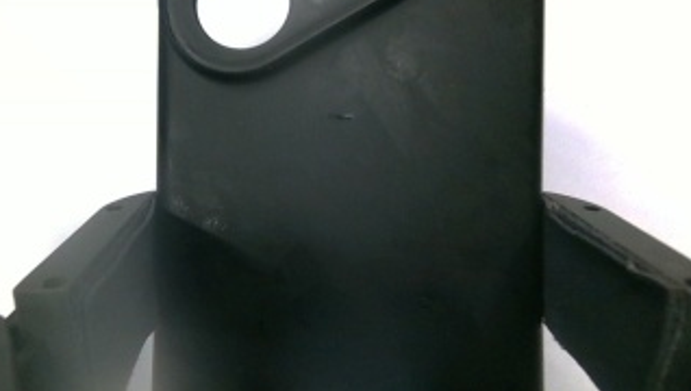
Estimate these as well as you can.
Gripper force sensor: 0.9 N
Q: For the log: distance between the spot at pixel 672,66 and the case located at 353,148?
A: 14.3 centimeters.
Q: Compute the depth of the spot at pixel 144,220 in camera coordinates.
A: 7.5 centimeters.
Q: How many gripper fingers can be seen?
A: Two.
Q: Tell me how far into the scene the case located at 353,148 sits, measured from the camera.
A: 7.5 centimeters.
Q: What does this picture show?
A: A flat black object that looks like a phone case, with a hole near the top, sits between two dark gripper fingers against a white background.
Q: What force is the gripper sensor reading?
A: The gripper force sensor reads 0.9 N.
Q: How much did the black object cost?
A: Can't tell from the photo.
Q: depth from camera for the spot at pixel 207,363
A: 7.5 centimeters.
